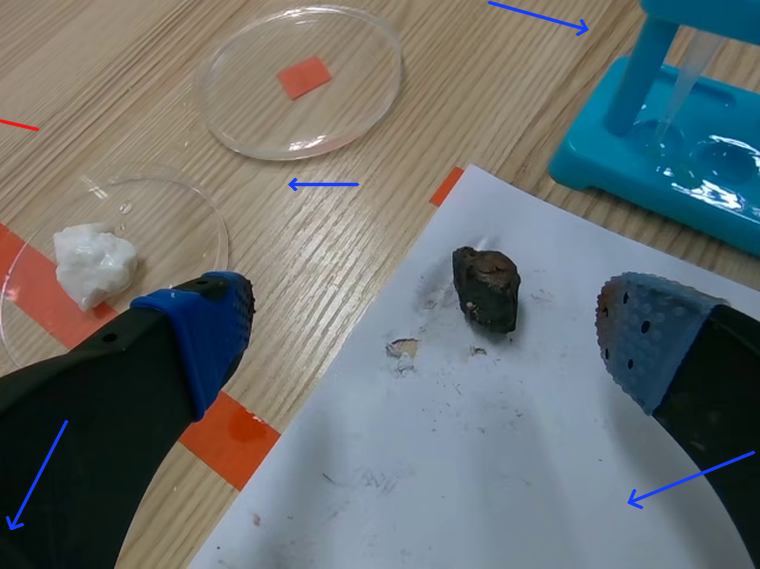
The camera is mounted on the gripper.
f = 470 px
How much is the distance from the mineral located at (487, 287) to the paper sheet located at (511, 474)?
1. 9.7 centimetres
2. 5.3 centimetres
2

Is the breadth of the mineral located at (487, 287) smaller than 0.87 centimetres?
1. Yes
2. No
2

